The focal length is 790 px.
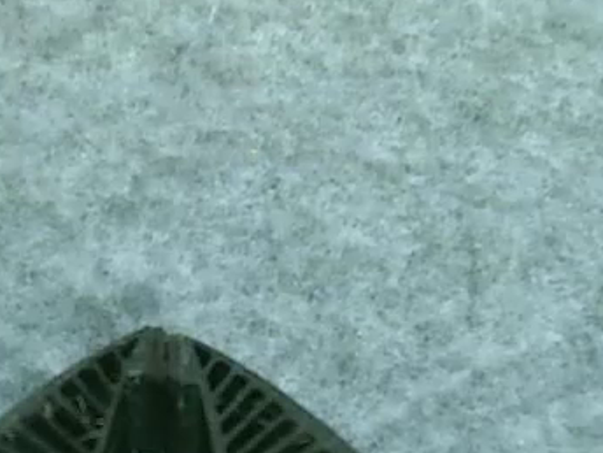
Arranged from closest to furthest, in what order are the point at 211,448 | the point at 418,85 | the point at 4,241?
the point at 211,448 → the point at 4,241 → the point at 418,85

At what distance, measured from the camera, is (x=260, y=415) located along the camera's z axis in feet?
0.34

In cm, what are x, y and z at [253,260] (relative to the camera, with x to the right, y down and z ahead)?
(-0.9, 0.6, 14.7)

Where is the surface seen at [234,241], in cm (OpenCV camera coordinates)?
(-1.3, 0.3, 14.7)

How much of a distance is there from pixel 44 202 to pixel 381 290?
65mm

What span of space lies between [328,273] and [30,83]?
67 mm

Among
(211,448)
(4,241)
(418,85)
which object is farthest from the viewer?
(418,85)

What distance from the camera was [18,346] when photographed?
13.6 cm

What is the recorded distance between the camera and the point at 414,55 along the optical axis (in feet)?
0.53

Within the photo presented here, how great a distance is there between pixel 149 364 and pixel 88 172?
4.6cm

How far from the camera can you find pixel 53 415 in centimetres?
10.1

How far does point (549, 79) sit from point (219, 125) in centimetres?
6.8

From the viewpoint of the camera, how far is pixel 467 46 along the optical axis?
0.16 m

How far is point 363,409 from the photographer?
146mm

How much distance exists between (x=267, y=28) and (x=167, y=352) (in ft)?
0.23

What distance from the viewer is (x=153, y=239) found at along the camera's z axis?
0.14m

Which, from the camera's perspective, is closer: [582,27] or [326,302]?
[326,302]

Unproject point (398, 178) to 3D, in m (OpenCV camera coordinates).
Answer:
(0.019, -0.009, 0.155)

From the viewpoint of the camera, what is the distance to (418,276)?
0.499ft

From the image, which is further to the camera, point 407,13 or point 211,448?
point 407,13

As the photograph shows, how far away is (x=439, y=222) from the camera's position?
6.10 inches

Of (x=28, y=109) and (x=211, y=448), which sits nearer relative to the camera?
(x=211, y=448)
